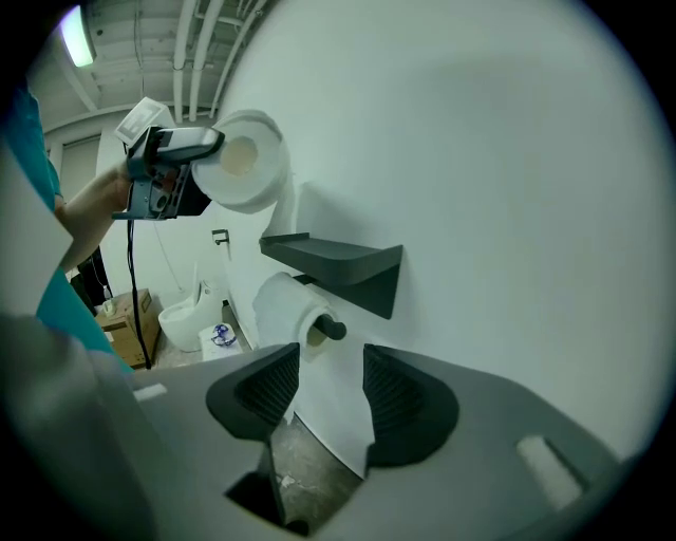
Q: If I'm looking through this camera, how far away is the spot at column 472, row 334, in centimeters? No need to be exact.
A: It's 12 centimeters away.
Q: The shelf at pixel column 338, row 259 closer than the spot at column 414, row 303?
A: yes
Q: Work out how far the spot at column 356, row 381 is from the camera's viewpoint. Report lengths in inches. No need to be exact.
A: Roughly 11 inches.
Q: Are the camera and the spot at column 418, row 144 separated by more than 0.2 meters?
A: no
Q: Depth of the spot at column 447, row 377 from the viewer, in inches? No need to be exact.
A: It's roughly 2 inches from the lens.
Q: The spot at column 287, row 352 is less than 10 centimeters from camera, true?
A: yes
